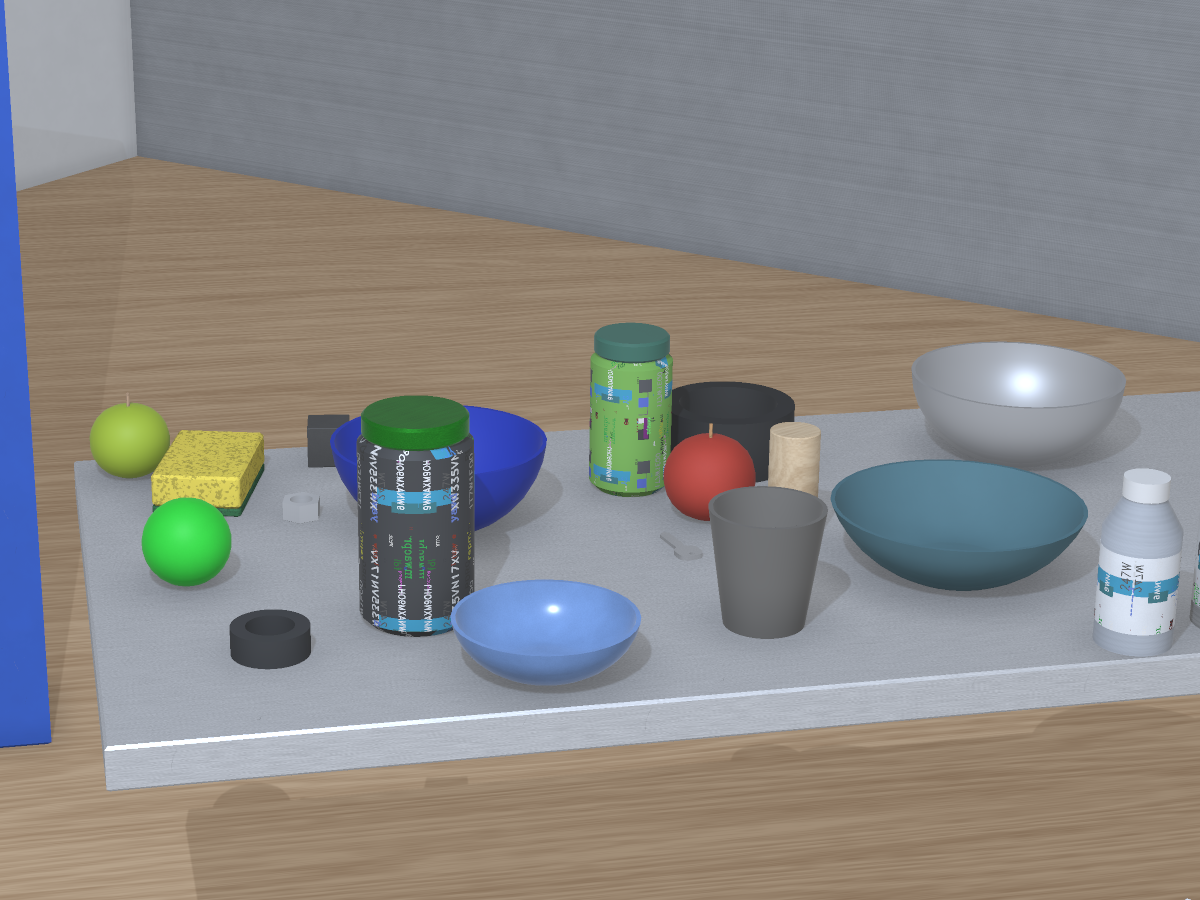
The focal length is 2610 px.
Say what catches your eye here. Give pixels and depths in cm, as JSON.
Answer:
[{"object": "ball", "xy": [186, 541], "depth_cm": 174.5}, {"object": "bowl", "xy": [958, 521], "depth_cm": 188.0}]

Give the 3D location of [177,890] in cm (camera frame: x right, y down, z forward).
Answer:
(-44.3, 46.2, 273.1)

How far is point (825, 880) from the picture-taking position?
2.771 metres

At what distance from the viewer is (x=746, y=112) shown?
4.920 metres

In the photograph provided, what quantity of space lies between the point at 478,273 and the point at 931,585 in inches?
126.00

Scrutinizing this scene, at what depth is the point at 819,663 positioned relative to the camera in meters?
1.676

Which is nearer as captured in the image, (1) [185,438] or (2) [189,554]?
(2) [189,554]

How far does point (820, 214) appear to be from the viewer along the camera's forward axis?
4900mm

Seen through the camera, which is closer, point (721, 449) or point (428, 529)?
point (428, 529)

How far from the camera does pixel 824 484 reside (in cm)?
198.2

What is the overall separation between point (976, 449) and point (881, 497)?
15.7 centimetres

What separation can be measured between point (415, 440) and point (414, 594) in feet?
0.345

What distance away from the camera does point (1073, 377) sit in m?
2.093

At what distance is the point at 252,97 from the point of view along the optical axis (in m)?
5.534

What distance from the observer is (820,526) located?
5.553 ft

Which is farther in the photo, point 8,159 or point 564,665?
point 8,159

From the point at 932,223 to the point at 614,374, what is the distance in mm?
2953

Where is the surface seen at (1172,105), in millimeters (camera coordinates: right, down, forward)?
(984, -592, 4480)
